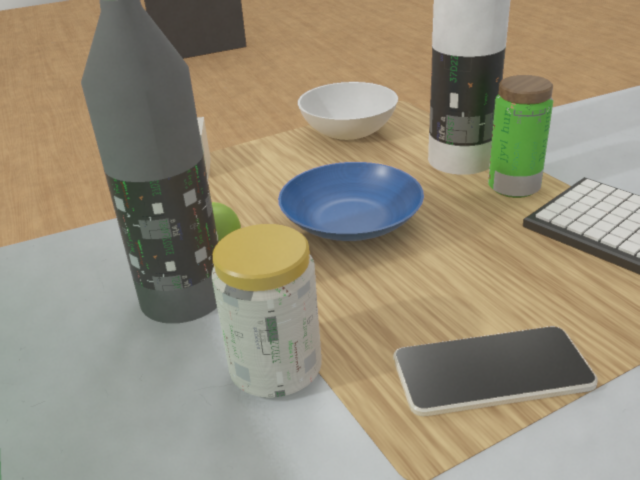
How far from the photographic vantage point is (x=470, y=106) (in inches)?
31.60

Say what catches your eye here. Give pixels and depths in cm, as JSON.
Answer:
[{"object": "jar", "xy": [520, 135], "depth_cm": 74.6}]

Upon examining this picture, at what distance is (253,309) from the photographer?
1.605ft

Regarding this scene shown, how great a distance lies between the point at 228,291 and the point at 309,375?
0.108 meters

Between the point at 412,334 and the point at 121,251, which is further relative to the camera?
the point at 121,251

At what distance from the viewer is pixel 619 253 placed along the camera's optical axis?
2.183 ft

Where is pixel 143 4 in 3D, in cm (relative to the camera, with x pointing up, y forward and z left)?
(156.2, 437.2, 117.1)

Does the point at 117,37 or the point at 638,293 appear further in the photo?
the point at 638,293

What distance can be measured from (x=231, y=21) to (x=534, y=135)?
2856 mm

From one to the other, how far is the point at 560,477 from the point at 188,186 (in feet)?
1.222

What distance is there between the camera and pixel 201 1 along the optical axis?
10.589ft

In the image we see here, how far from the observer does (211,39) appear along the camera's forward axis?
333.8cm

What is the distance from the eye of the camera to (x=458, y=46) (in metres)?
0.767

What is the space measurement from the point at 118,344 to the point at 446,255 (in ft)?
1.132

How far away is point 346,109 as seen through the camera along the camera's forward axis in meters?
1.025

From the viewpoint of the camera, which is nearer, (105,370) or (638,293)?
(105,370)

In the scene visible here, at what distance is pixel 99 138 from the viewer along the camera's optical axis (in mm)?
546

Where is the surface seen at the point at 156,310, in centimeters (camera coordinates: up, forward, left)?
(-6.8, 63.2, 15.7)
